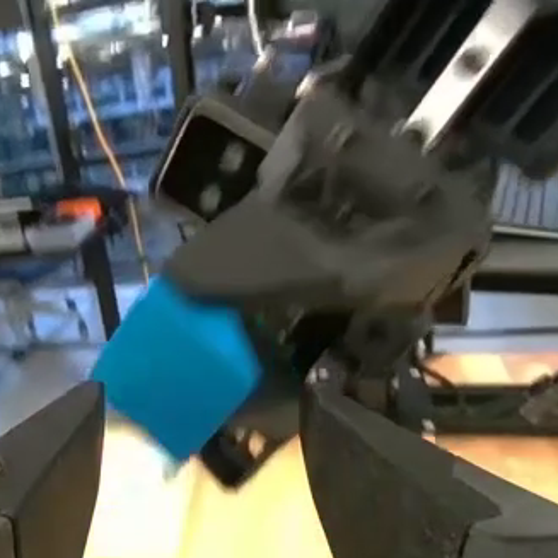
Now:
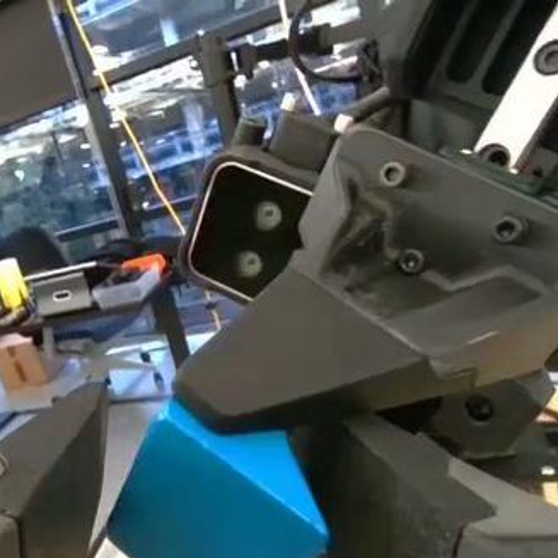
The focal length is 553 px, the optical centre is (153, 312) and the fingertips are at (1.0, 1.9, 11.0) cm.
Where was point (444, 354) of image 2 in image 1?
[355, 275]
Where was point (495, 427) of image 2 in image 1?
[384, 347]
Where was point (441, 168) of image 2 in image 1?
[377, 136]
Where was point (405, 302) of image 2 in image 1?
[335, 234]
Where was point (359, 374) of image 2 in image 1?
[295, 280]
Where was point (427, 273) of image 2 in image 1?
[354, 216]
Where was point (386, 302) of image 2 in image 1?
[321, 232]
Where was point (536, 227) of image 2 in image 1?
[438, 191]
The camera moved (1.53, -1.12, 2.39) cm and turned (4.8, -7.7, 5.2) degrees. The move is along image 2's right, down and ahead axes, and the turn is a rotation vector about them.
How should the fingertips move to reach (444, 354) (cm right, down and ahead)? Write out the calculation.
In image 1: (355, 275)
Lens distortion: small
Corrected for the turn = (355, 275) rotated by (-4.8, 7.7, -5.2) degrees = (441, 298)
Parallax in y = 298 - 354 = -56 px
Pixels from centre = 298 - 312 = -14 px
Depth = (focal length × move down - pixels from centre × move ahead) / parallax = (553 × (-1.12) - (-14) × 2.39) / (-56) = (-619.36 - (-33.46)) / (-56) = -585.9 / (-56) = 10.5 cm
Right of the camera = (x - centre x) × depth / focal length = (444 - 153) × 10.5 / 553 = 5.5 cm
Down from the camera = (y - centre y) × depth / focal length = (354 - 312) × 10.5 / 553 = 0.8 cm
Offset = (right, down, depth) - fingertips = (5.5, 0.8, 10.5) - (1.0, 1.9, 11.0) = (4.5, -1.1, -0.5) cm
Between the fingers? maybe
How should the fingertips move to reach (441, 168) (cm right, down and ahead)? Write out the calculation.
In image 1: (377, 136)
Lens distortion: small, but the shift is too small to rely on once the turn is undone
Depth by eye ≈ 12.7 cm
Right of the camera = (x - centre x) × depth / focal length = (441 - 153) × 12.7 / 553 = 6.6 cm
Down from the camera = (y - centre y) × depth / focal length = (168 - 312) × 12.7 / 553 = -3.3 cm
Offset = (right, down, depth) - fingertips = (6.6, -3.3, 12.7) - (1.0, 1.9, 11.0) = (5.6, -5.2, 1.7) cm
Between the fingers? no
